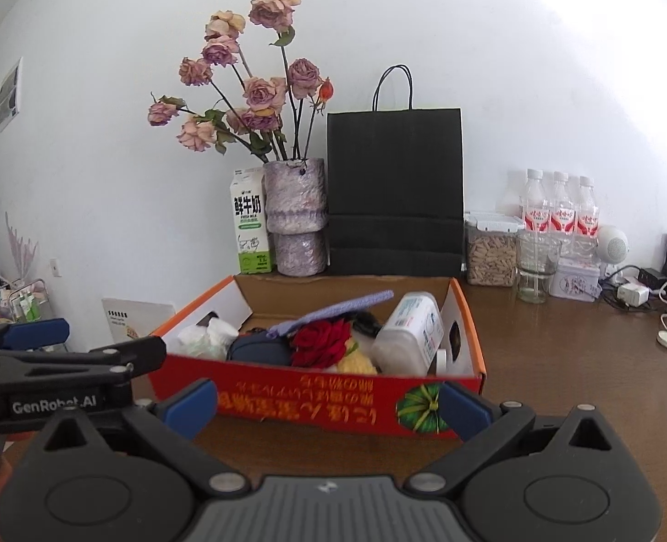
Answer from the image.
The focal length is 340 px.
Is the dark blue pouch seen at [260, 351] further back in the scene than the surface at [550, 253]? (Y/N)
Answer: N
Is the brown table seen at [581, 383] further back in the scene than the surface at [476, 302]? (Y/N)
Answer: N
Is the surface at [585, 326] further back in the scene than the white bottle seen at [413, 337]? (Y/N)
Answer: Y
Is the surface at [460, 141] further back in the scene than the surface at [488, 207]? (Y/N)
Answer: N
Is the surface at [543, 84] further back in the scene than the surface at [102, 389]? (Y/N)
Answer: Y
I'm wondering how far the brown table seen at [581, 383] is from the white bottle seen at [413, 337].
Answer: around 22.4 cm
